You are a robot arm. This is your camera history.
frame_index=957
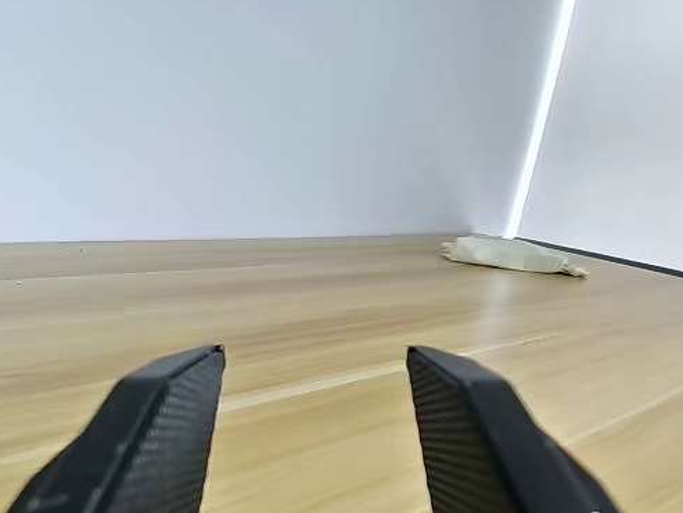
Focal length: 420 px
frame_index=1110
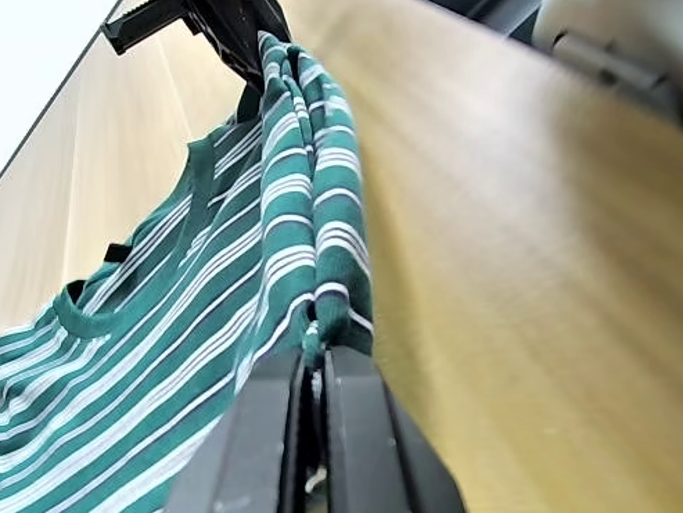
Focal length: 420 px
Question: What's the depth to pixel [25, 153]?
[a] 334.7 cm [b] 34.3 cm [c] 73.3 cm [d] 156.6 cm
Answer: [c] 73.3 cm

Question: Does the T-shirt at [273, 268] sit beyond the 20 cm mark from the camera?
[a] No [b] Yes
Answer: [a] No

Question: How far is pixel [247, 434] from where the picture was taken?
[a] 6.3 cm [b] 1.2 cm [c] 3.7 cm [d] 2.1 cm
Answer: [a] 6.3 cm

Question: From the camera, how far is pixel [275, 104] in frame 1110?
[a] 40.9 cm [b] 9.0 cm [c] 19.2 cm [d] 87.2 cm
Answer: [c] 19.2 cm

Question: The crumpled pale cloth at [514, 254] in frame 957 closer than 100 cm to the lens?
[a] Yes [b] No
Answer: [a] Yes

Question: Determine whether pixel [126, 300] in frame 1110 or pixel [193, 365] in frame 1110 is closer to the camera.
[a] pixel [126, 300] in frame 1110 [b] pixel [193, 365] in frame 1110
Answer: [b] pixel [193, 365] in frame 1110

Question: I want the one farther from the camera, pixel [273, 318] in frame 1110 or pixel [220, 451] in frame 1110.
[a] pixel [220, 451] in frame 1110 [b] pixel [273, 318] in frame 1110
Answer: [b] pixel [273, 318] in frame 1110

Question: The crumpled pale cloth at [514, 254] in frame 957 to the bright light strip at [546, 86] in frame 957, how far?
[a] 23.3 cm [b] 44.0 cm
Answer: [b] 44.0 cm

